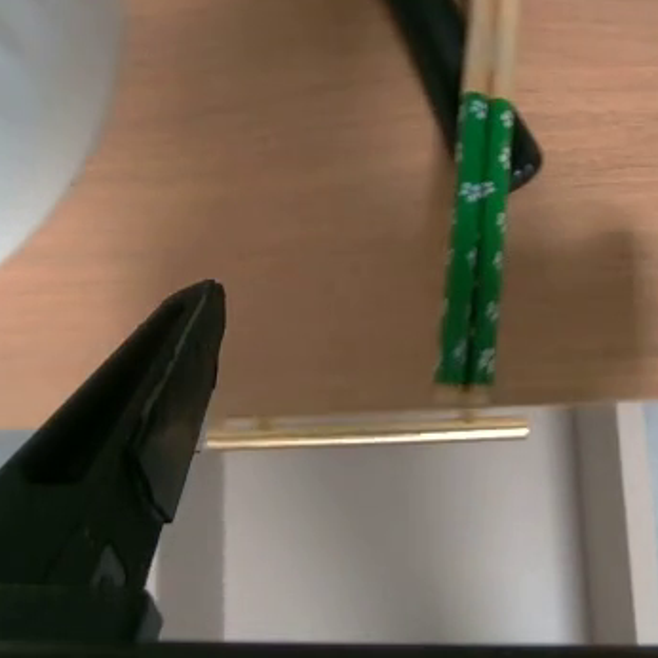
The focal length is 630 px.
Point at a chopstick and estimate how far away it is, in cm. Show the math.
Location: (485, 109)
Edges: (456, 177), (507, 181)
Apparent size = √((507 - 456)² + (181 - 177)²) = 51 px
Actual size ≈ 1.4 cm
Distance from the camera = focal length × actual size / apparent size = 630 × 1.4 / 51 = 17.3 cm
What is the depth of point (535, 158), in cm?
18.2
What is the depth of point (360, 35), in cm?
19.5
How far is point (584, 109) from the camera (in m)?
0.19
